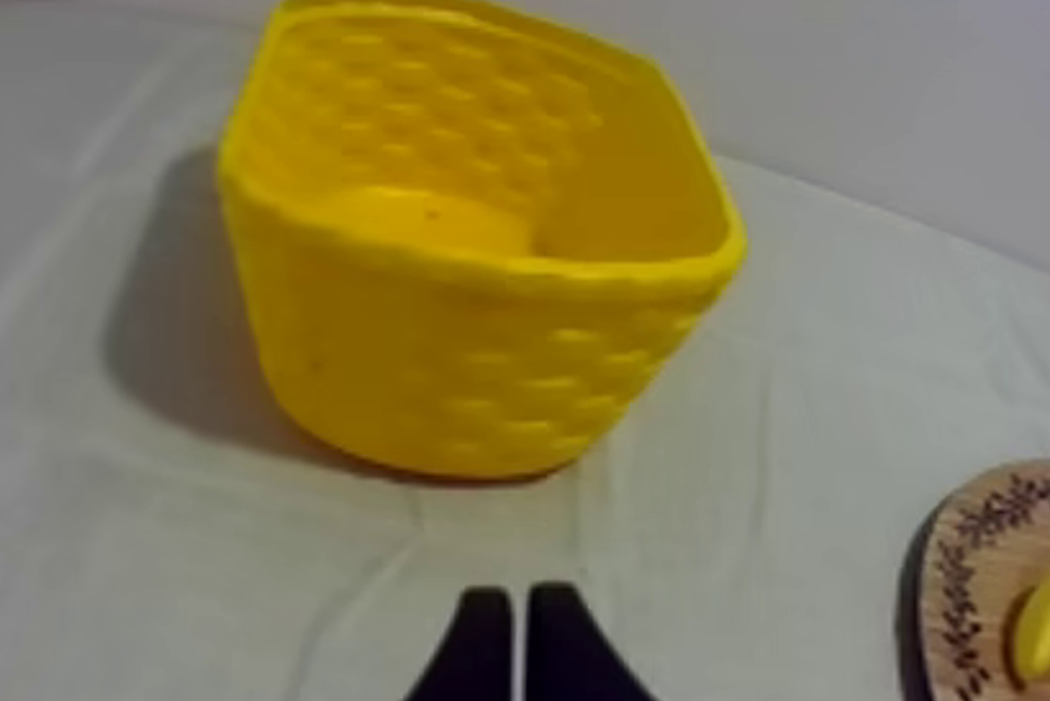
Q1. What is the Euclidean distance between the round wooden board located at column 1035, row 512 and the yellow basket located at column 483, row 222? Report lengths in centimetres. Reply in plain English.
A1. Close to 32.8 cm.

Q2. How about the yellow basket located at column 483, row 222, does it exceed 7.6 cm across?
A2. Yep

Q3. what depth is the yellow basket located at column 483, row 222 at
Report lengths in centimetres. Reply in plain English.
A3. The depth is 51.8 cm.

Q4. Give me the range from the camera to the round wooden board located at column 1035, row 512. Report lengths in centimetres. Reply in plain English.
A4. Looks like 45.8 cm.

